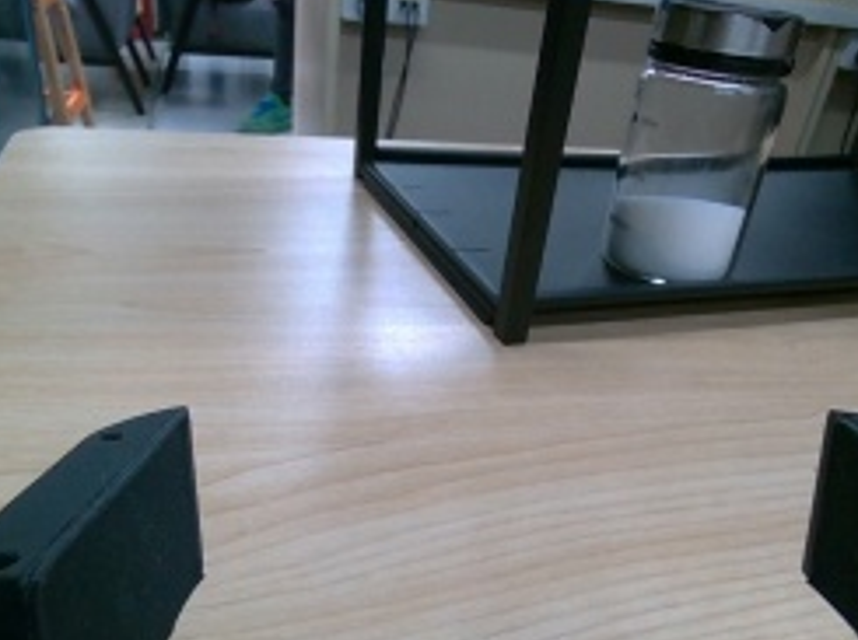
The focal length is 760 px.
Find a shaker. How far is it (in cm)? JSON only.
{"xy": [709, 92], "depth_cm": 28.3}
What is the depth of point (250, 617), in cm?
16.7
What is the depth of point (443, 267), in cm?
33.2
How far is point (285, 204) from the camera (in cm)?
38.6
